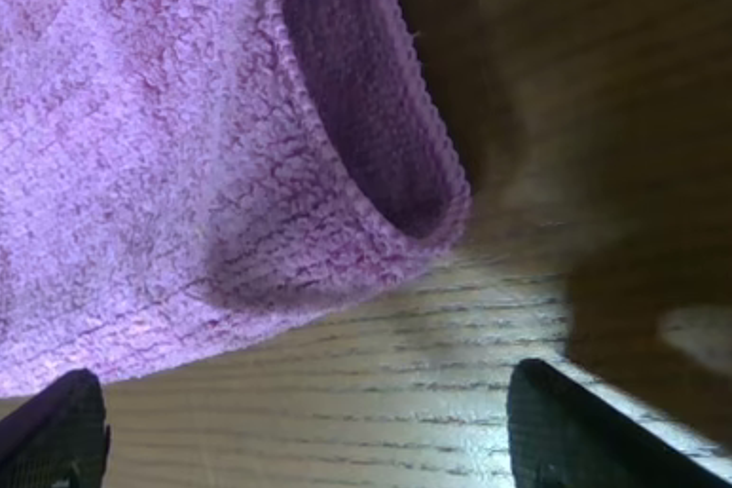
end effector to the cloth @ (x=129, y=101) axial ... 7.6 cm
the cloth @ (x=129, y=101) left/right of gripper ... left
tool-frame up/down offset to the cloth @ (x=129, y=101) ... up by 2.6 cm
